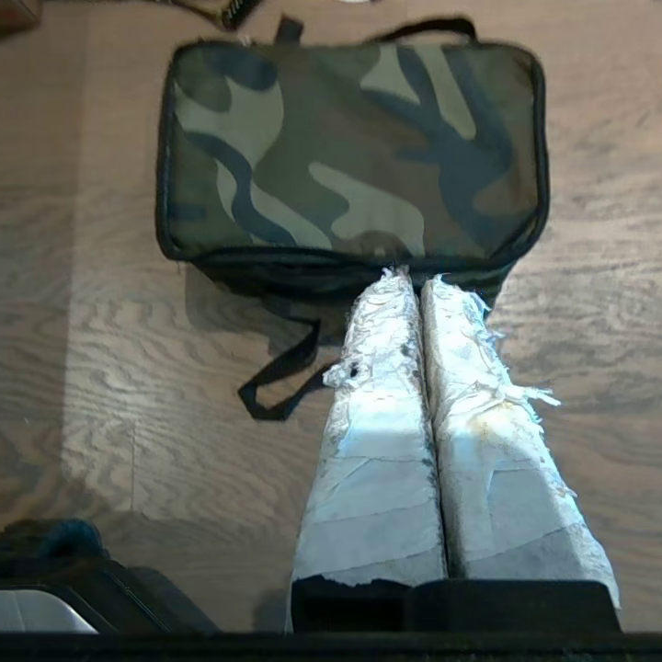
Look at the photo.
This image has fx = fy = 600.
How long is the bag from one end to the other?
=> Approx. 312 millimetres
Tell me how wide the bag is.
=> Approx. 212 millimetres
